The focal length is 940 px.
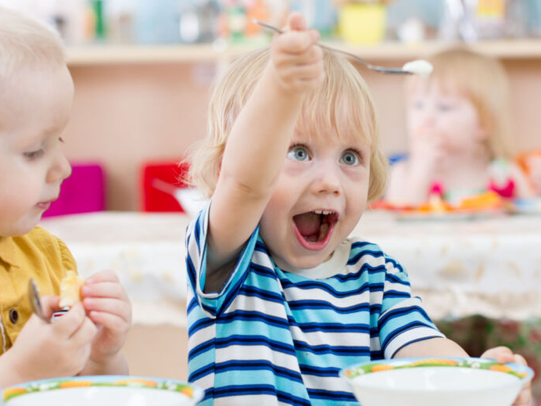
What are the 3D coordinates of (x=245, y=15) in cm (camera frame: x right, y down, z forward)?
(-10, -74, 371)

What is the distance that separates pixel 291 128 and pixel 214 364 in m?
0.28

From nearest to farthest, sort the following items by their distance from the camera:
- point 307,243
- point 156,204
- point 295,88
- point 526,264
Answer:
point 295,88 → point 307,243 → point 526,264 → point 156,204

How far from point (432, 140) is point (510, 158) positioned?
28 cm

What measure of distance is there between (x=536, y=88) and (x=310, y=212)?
3219 mm

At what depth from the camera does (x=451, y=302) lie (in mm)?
1828

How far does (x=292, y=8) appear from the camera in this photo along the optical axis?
151 inches

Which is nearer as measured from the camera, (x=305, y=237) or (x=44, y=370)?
(x=44, y=370)

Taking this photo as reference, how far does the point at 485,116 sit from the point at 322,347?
199cm

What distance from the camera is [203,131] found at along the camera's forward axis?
4096 mm

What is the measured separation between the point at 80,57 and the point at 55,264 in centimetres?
297

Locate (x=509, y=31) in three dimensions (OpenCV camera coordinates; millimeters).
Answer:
(972, -699, 3761)

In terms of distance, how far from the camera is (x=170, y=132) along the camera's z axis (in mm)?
4144

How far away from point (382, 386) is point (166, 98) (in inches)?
142

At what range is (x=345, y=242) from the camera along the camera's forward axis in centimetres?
101

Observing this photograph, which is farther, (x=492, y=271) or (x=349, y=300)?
(x=492, y=271)

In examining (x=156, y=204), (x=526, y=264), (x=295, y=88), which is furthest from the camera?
(x=156, y=204)

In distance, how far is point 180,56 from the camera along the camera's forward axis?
3769 mm

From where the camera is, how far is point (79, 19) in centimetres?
392

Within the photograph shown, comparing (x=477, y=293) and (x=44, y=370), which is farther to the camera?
(x=477, y=293)

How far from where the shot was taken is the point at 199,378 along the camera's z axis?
0.92 metres

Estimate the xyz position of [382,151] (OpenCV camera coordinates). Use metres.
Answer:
(0.12, -0.06, 1.04)

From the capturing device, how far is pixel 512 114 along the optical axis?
393 cm
